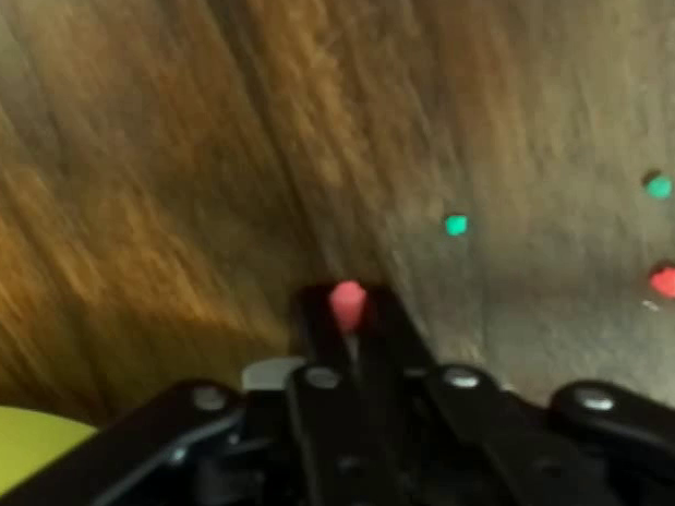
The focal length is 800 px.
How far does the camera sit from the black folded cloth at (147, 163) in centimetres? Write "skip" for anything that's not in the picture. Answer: skip
So how far away from us is the dark wooden table at (107, 140) in this picture in centimetres? Write "skip" for anything that's not in the picture. Answer: 14.4 centimetres
Say the depth of the small orange substance at (347, 303). (Unit: centimetres)
Write "skip" for anything that's not in the picture. Answer: 16.7 centimetres
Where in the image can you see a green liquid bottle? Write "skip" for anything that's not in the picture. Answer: skip
